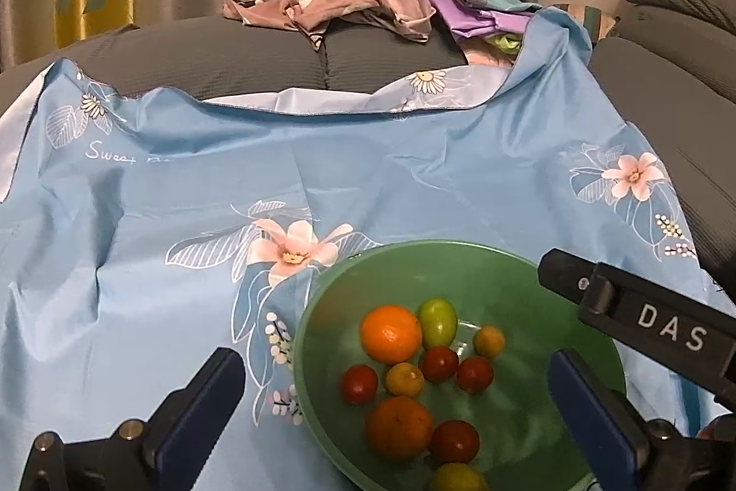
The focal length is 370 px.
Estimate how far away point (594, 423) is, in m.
0.077
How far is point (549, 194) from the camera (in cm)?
53.0
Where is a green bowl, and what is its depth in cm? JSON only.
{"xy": [533, 466], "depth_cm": 20.7}
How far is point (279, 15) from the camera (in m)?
0.526
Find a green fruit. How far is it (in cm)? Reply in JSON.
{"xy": [437, 316], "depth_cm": 28.6}
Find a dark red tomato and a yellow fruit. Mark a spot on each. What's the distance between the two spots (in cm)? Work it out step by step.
Dark red tomato: pixel (358, 383), depth ≈ 24.0 cm
Yellow fruit: pixel (404, 380), depth ≈ 24.5 cm
Offset across the image ≈ 3.2 cm
Depth offset = 24.5 − 24.0 = 0.5 cm
Straight-line distance = √(offset across the image² + depth offset²) = √(3.2² + 0.5²) = 3.2 cm
